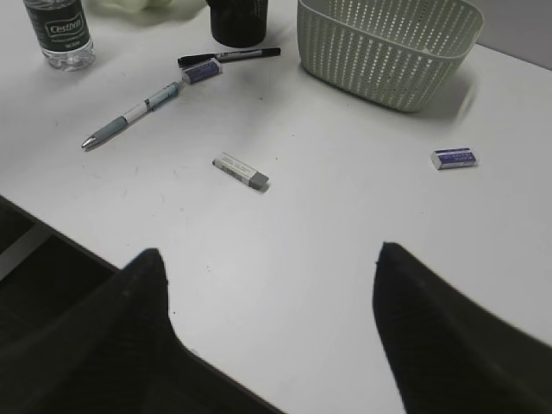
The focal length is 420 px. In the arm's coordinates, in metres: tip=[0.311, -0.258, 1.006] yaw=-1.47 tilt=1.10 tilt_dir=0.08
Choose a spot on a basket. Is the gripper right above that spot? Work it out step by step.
Basket: at (388, 47)
Where the gripper would land: below the picture
Gap right in the picture ≈ 0.133 m
Gap up in the picture ≈ 0.337 m
Picture right, in the arm's axes = (cos(yaw), sin(yaw)) = (cos(-1.47), sin(-1.47)) = (0.101, -0.995)
Picture up, in the arm's axes = (-sin(yaw), cos(yaw)) = (0.995, 0.101)
Move = gap right × picture right + gap up × picture up = 0.133 × (0.101, -0.995) + 0.337 × (0.995, 0.101) = (0.349, -0.098) m
Goal = tip + move = (0.311, -0.258) + (0.349, -0.098) = (0.660, -0.356) m
Length of the move = √(0.349² + (-0.098)²) = 0.362 m
Lined up (within 0.02 m)? 0.362 ≥ 0.02, so no
